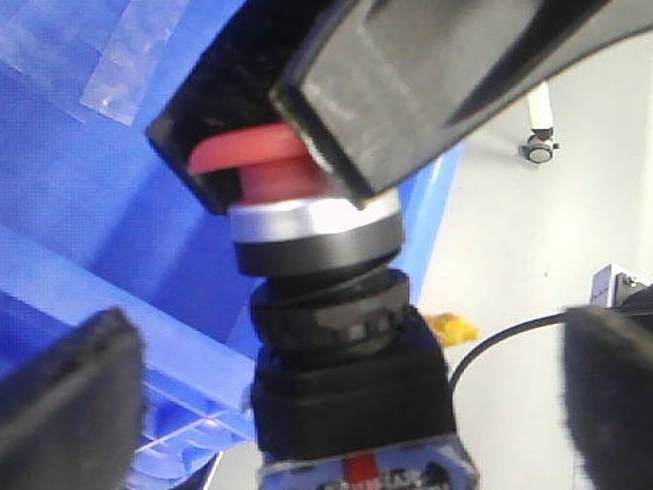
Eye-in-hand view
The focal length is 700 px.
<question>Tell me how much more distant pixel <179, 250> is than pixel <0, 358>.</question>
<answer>About 10.6cm.</answer>
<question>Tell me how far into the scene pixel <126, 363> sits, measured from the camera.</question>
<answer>About 10.4cm.</answer>
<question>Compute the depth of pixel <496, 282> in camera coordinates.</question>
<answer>About 150.1cm.</answer>
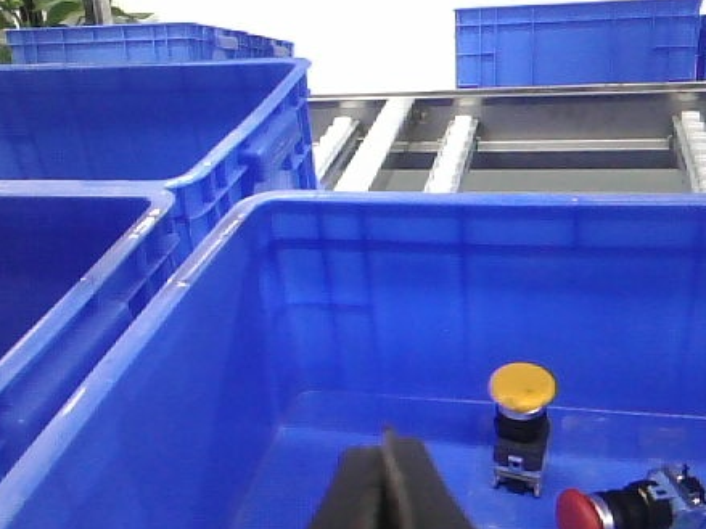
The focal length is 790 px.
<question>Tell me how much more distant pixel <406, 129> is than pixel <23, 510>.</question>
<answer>About 80.6cm.</answer>
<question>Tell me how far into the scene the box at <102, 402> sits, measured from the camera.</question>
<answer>About 34.4cm.</answer>
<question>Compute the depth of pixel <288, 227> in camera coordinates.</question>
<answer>About 52.2cm.</answer>
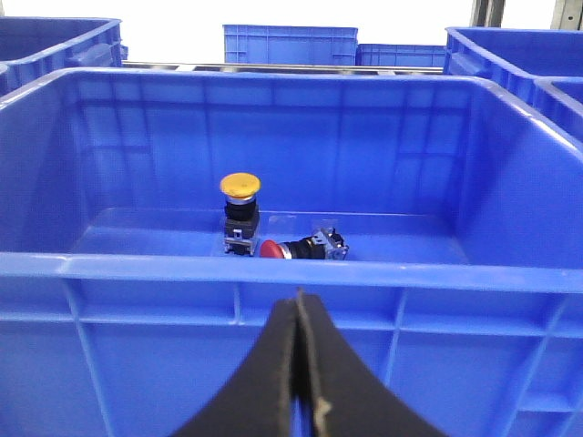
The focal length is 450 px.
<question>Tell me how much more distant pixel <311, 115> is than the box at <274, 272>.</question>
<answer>About 28.3cm.</answer>
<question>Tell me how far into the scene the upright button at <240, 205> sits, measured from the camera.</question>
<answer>About 42.8cm.</answer>
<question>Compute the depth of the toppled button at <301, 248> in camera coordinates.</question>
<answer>About 41.4cm.</answer>
